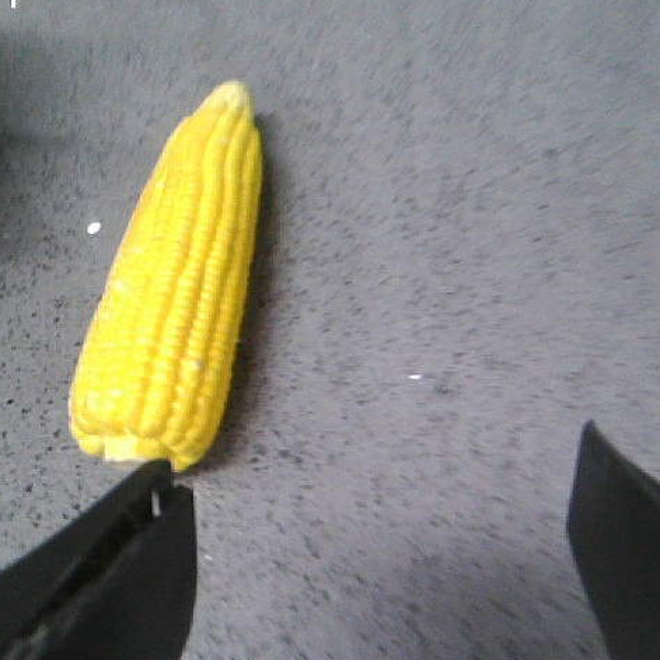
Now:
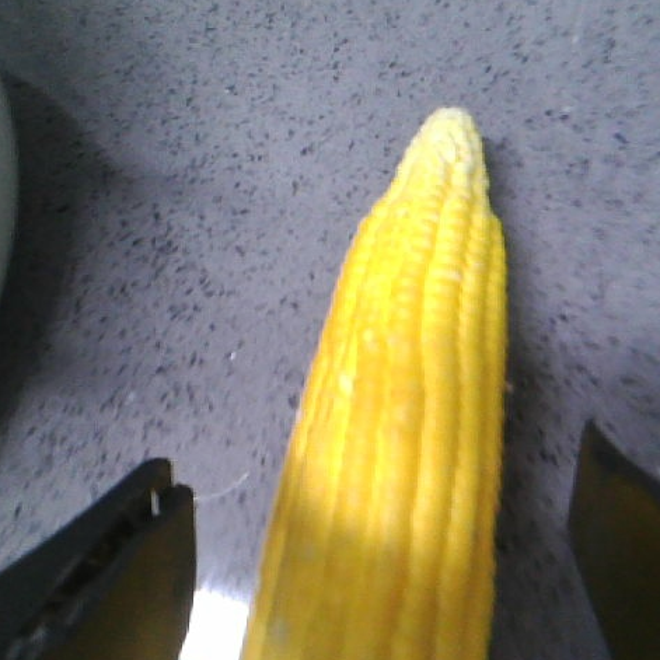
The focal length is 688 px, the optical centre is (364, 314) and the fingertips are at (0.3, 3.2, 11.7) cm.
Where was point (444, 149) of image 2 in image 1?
[225, 96]
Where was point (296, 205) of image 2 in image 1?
[141, 149]
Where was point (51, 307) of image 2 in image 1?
out of view
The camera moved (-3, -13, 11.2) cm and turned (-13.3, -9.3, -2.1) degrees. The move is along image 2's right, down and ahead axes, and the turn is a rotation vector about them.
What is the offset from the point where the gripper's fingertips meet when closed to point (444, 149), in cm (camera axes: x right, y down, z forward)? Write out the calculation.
Same point in image 1: (225, 96)
Lens distortion: small
Without the rotation = (225, 96) rotated by (13.3, 9.3, 2.1) degrees = (342, -95)
Parallax in y = -95 − 149 = -244 px
Pixels from centre = -95 − 314 = -409 px
Depth = (focal length × move down − pixels from centre × move ahead) ÷ parallax = (688 × (-13) − (-409) × 11.2) ÷ (-244) = (-8944 − (-4580.8)) ÷ (-244) = -4363.2 ÷ (-244) = 17.9 cm
Right of the camera = (x − centre x) × depth ÷ focal length = (444 − 364) × 17.9 ÷ 688 = 2.1 cm
Down from the camera = (y − centre y) × depth ÷ focal length = (149 − 314) × 17.9 ÷ 688 = -4.3 cm
From the fingertips = (right, down, depth) − fingertips = (2.1, -4.3, 17.9) − (0.3, 3.2, 11.7) = (1.8, -7.5, 6.2) cm
Would the fingertips close on that exact spot? no
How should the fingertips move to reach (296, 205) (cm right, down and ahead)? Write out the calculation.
Same point in image 1: (141, 149)
Lens distortion: small
Without the rotation = (141, 149) rotated by (13.3, 9.3, 2.1) degrees = (255, -30)
Parallax in y = -30 − 205 = -235 px
Pixels from centre = -30 − 314 = -344 px
Depth = (focal length × move down − pixels from centre × move ahead) ÷ parallax = (688 × (-13) − (-344) × 11.2) ÷ (-235) = (-8944 − (-3852.8)) ÷ (-235) = -5091.2 ÷ (-235) = 21.7 cm
Right of the camera = (x − centre x) × depth ÷ focal length = (296 − 364) × 21.7 ÷ 688 = -2.1 cm
Down from the camera = (y − centre y) × depth ÷ focal length = (205 − 314) × 21.7 ÷ 688 = -3.4 cm
From the fingertips = (right, down, depth) − fingertips = (-2.1, -3.4, 21.7) − (0.3, 3.2, 11.7) = (-2.4, -6.6, 10.0) cm
Would the fingertips close on that exact spot? no
